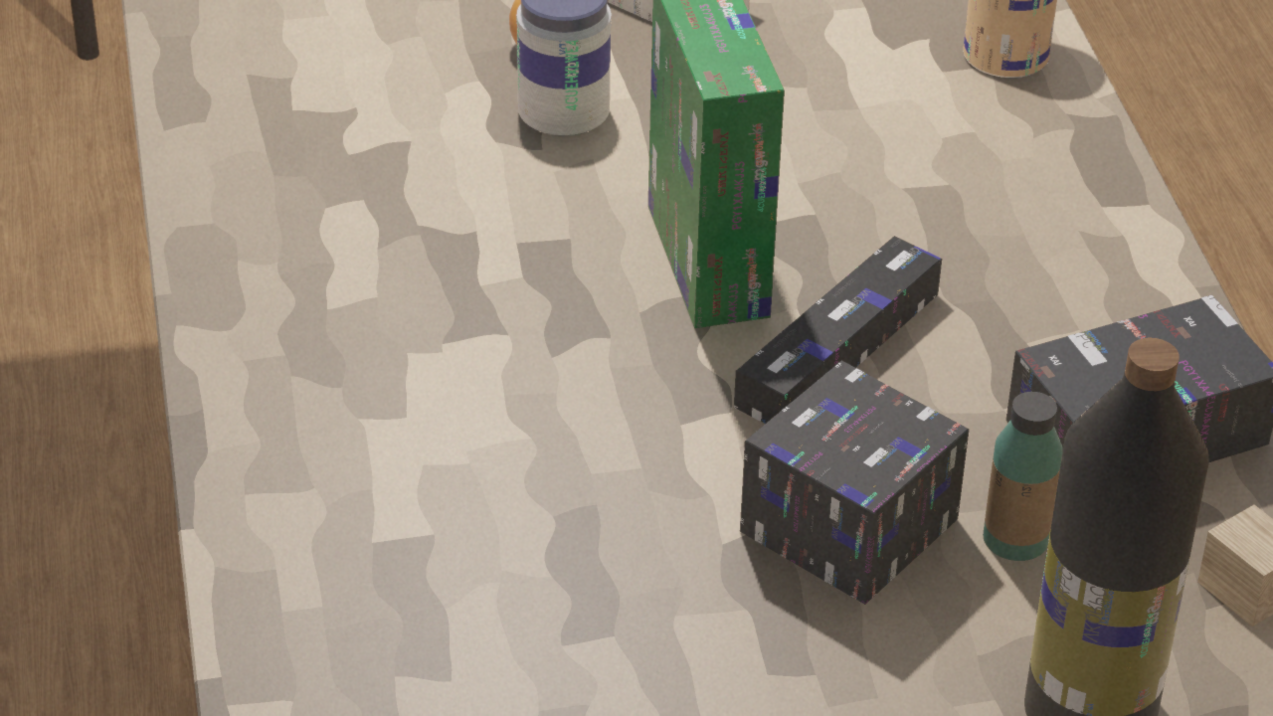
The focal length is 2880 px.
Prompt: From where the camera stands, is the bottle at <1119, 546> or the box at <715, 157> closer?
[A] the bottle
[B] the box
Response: A

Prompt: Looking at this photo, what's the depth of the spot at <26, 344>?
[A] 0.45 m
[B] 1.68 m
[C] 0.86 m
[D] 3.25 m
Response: D

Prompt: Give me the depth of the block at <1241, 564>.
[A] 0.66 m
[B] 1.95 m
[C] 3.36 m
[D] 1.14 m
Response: B

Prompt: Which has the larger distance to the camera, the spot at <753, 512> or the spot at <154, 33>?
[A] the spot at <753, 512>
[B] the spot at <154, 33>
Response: B

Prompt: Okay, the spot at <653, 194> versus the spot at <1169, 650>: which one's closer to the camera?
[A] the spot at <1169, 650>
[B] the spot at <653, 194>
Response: A

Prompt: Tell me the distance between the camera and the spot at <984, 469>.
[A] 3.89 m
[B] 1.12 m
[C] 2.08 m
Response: C

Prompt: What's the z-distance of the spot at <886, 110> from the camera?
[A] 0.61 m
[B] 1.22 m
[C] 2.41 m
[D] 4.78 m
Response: C

